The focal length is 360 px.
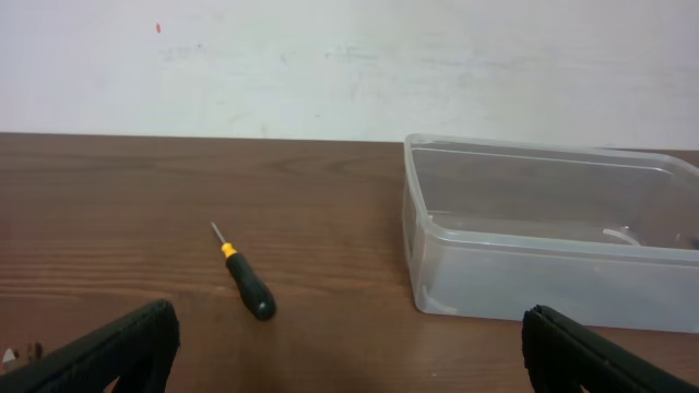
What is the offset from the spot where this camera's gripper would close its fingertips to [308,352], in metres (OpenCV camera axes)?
(-0.033, 0.084, 0.176)

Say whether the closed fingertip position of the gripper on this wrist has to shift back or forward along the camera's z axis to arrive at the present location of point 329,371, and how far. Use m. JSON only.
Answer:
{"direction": "forward", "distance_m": 0.163}

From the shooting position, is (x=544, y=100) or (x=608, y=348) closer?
(x=608, y=348)

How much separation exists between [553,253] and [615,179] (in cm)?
25.3

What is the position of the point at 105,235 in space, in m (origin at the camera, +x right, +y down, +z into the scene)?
(-0.258, 0.039, 0.368)

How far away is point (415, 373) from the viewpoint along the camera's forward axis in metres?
0.261

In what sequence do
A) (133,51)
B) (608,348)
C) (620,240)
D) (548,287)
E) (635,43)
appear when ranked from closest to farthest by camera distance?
1. (608,348)
2. (548,287)
3. (620,240)
4. (133,51)
5. (635,43)

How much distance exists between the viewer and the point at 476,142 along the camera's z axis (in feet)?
1.339

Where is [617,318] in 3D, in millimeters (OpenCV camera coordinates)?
(225, 102, 297)

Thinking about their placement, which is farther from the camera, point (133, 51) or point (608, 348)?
point (133, 51)

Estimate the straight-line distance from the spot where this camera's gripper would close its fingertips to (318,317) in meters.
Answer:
0.217

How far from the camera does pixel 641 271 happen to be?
0.846 feet

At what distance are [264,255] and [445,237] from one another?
0.192m

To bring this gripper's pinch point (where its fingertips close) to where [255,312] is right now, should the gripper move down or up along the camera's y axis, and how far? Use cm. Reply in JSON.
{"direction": "down", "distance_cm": 5.8}

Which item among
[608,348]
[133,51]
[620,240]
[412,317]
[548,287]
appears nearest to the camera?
[608,348]

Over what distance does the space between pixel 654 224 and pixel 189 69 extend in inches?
25.39

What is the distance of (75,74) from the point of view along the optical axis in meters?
0.523

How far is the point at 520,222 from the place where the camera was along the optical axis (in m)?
0.446

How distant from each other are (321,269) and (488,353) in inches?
6.44

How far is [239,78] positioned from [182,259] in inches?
12.35

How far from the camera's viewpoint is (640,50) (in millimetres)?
576

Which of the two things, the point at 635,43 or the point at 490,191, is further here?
the point at 635,43

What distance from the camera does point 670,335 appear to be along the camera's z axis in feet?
1.008

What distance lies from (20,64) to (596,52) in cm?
88.2

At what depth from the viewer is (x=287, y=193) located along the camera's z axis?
46.1cm

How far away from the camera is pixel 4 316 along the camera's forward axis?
27.8cm

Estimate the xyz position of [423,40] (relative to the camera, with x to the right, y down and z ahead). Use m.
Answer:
(0.107, -0.239, 0.536)
